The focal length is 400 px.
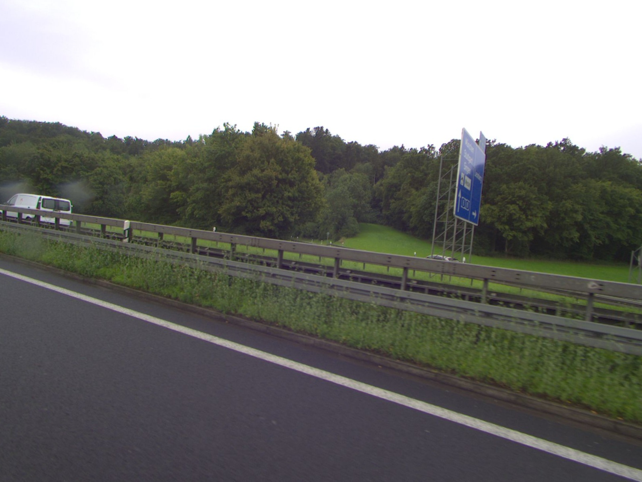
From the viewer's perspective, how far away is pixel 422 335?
235 inches

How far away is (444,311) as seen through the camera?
619 cm

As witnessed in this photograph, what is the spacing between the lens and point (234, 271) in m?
8.37

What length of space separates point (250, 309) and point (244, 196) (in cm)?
2896

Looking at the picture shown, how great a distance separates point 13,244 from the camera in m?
12.5

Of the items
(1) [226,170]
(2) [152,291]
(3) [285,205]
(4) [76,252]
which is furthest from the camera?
(1) [226,170]

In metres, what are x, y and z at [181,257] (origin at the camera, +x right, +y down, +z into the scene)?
(-3.22, 0.37, 9.09)

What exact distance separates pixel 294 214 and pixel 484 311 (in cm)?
3334

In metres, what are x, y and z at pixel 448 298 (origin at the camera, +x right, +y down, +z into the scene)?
(1.96, 0.85, 6.14)

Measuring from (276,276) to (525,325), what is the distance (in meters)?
4.41

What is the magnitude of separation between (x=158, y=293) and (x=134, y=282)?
3.05ft

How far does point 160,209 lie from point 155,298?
5276cm

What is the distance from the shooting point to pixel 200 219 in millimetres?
48988

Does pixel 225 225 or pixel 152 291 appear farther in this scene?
pixel 225 225

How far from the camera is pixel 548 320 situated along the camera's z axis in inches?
217

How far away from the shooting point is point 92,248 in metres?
10.1

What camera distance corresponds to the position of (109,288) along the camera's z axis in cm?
939

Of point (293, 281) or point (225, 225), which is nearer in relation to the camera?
point (293, 281)

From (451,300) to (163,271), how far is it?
6.23 meters

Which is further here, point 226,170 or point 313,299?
point 226,170

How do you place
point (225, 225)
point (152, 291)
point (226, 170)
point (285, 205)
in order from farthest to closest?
point (225, 225) > point (226, 170) > point (285, 205) > point (152, 291)

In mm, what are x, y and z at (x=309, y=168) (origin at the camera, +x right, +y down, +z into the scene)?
(-1087, -6665, 37939)

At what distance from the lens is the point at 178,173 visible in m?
50.2
